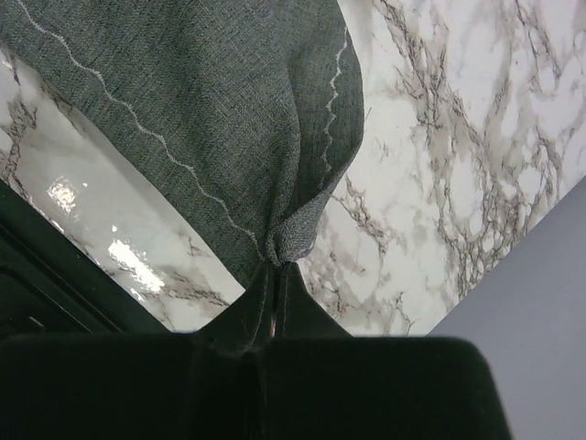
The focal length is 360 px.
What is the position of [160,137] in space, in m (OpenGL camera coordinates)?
(-0.076, 0.047, -0.201)

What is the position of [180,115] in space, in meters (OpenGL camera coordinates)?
(-0.064, 0.059, -0.201)

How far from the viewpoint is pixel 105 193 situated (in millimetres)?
253

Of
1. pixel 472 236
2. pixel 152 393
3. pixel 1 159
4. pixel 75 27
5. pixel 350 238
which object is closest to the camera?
pixel 152 393

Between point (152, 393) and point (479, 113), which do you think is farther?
point (479, 113)

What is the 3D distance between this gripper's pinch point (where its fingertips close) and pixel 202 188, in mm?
74

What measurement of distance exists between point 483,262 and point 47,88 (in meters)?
0.49

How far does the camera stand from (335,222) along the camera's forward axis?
34.7 cm

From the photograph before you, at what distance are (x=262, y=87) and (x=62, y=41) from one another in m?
0.11

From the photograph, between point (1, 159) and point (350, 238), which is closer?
point (1, 159)

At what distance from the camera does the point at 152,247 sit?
0.28 m

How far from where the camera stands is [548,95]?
1.427ft

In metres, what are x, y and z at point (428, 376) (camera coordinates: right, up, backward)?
(0.012, -0.013, -0.031)

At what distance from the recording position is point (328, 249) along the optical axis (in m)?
0.35

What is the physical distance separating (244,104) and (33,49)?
114 millimetres

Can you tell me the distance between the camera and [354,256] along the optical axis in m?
0.37

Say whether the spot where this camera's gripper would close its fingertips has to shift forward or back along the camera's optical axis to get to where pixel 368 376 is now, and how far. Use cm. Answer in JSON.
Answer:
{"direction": "back", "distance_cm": 11.8}

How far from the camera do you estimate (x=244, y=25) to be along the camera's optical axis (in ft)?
0.64

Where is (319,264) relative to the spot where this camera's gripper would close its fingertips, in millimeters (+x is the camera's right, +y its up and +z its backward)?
(29, -22, -203)

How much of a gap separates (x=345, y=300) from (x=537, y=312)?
263mm

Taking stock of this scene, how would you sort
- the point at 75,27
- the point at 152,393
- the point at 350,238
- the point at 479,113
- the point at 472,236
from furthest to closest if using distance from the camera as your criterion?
the point at 472,236, the point at 479,113, the point at 350,238, the point at 75,27, the point at 152,393

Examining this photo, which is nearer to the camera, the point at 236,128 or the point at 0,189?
the point at 236,128

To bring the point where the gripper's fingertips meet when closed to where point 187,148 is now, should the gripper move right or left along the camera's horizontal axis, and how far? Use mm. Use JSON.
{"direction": "left", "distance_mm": 55}

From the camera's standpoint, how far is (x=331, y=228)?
34.7 centimetres

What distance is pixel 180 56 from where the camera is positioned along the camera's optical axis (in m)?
0.20

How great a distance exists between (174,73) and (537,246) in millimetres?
527

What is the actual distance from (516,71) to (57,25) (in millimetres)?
434
